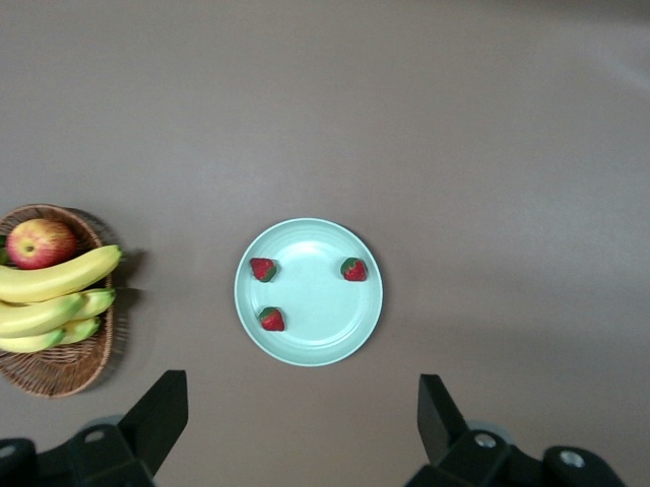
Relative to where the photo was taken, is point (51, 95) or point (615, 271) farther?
point (51, 95)

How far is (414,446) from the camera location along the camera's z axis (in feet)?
1.776

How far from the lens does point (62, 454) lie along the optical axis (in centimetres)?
10.2

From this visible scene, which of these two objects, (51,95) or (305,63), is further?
(51,95)

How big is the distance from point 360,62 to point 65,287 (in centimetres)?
48.4

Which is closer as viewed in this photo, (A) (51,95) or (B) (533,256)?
(B) (533,256)

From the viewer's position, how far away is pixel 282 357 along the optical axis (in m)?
0.531

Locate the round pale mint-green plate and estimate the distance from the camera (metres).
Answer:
[309,348], 0.538 metres

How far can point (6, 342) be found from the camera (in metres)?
0.509

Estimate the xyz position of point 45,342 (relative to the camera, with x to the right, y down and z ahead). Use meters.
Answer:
(-0.371, 0.124, 0.512)

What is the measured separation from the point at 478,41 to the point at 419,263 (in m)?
0.298

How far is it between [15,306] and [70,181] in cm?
19.1

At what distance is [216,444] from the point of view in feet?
1.884

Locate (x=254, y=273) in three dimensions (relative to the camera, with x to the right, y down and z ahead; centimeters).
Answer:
(-9.8, 3.4, 52.6)

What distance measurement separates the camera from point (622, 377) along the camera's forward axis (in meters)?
0.508

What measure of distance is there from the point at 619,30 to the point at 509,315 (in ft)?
1.246

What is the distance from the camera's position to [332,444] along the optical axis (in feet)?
1.819

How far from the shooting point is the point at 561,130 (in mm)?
499
